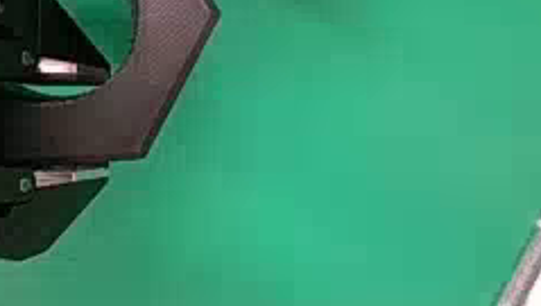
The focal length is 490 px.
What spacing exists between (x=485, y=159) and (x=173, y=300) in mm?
252

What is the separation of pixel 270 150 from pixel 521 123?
0.22m

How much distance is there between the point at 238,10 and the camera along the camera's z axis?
27.2cm

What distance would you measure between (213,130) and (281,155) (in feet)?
0.15

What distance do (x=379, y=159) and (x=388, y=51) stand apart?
7.5 cm

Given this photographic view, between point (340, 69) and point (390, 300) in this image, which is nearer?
point (340, 69)

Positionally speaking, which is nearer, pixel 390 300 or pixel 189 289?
pixel 189 289

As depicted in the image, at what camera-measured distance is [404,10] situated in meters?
0.31

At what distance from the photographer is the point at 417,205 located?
1.175 feet

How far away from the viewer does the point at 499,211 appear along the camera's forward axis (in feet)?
1.29

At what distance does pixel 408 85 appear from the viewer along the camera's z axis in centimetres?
32.9

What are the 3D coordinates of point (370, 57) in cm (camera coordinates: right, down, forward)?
(6.5, -6.2, 31.2)

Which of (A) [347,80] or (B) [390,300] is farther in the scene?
(B) [390,300]

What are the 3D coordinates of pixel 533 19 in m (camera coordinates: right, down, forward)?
(0.204, -0.104, 0.358)

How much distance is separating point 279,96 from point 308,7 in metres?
0.06

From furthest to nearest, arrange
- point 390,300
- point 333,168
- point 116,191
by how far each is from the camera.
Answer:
1. point 390,300
2. point 333,168
3. point 116,191

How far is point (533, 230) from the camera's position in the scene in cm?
41.6

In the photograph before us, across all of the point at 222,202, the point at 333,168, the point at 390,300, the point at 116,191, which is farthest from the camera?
the point at 390,300

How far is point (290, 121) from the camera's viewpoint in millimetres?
302

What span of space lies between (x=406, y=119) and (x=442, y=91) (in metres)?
0.04

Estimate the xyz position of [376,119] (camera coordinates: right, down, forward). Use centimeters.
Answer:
(7.2, -2.3, 32.5)

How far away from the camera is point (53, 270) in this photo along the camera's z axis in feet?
0.89

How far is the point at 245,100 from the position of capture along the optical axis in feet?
0.94
